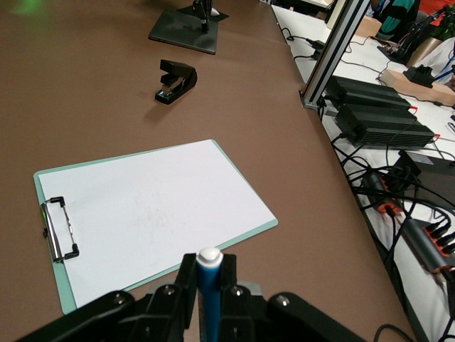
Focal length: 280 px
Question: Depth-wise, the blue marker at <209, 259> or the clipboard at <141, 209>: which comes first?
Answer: Looks like the blue marker.

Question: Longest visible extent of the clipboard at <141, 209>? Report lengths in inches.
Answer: I'd put the clipboard at <141, 209> at 12.1 in.

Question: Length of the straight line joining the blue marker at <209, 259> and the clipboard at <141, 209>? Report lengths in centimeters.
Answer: Close to 28.3 cm.

